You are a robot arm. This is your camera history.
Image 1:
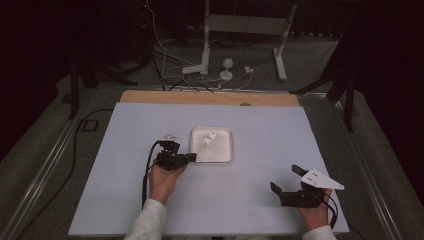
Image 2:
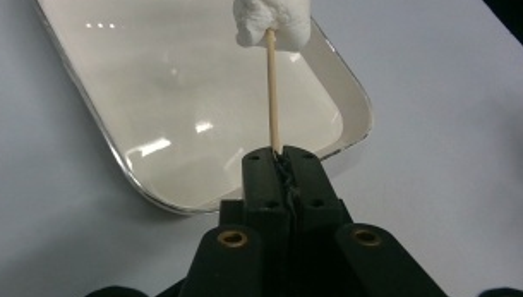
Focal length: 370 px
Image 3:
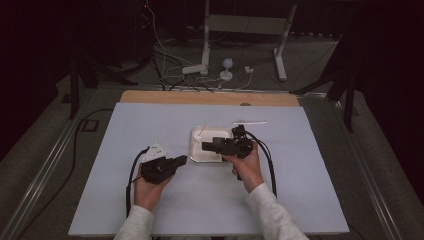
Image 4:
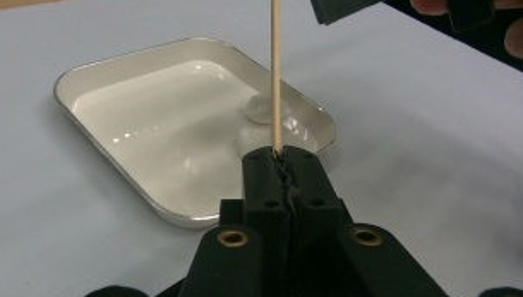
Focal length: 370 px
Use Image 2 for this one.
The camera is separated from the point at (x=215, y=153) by 17.5 cm.
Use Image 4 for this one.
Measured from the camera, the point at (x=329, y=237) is 7.6 cm away.
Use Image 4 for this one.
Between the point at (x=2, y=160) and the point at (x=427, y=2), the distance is 24.4 cm.
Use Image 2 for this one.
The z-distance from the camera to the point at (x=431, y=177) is 24.6 cm.
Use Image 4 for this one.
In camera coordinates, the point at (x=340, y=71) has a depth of 37.2 cm.
